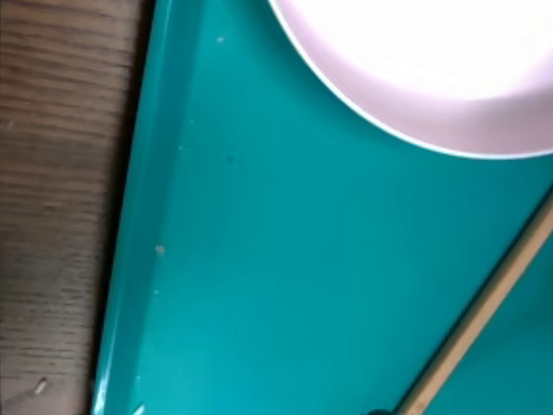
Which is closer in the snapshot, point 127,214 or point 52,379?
point 127,214

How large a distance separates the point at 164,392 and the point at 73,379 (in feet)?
0.112

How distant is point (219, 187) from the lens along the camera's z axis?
0.211 m

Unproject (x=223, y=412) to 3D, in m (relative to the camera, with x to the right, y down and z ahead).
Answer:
(-0.021, 0.079, 0.241)

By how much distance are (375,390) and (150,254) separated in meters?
0.111

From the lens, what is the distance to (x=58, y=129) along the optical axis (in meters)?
0.189

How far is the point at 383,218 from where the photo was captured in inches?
9.23

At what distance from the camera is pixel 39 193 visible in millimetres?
194

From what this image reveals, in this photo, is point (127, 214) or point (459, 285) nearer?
point (127, 214)

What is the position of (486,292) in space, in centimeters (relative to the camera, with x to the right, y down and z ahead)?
(7.8, 3.3, 25.6)

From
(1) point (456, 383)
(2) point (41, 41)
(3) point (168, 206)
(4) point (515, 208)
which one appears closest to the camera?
(2) point (41, 41)

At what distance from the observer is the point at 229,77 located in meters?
0.200

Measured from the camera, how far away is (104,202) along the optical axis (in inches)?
7.96

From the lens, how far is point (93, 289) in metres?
0.211

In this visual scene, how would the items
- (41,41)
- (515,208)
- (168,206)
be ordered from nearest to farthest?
(41,41) < (168,206) < (515,208)

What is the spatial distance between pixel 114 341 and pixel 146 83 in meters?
0.091

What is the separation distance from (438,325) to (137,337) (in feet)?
0.387

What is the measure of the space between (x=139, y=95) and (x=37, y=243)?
0.196ft

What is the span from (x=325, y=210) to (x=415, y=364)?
0.080 m

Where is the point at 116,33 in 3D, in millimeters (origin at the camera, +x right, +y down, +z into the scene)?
(-49, -53, 186)

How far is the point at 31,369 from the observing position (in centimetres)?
21.3

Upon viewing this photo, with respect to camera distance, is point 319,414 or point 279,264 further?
point 319,414

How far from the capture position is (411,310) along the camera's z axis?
25.2 cm
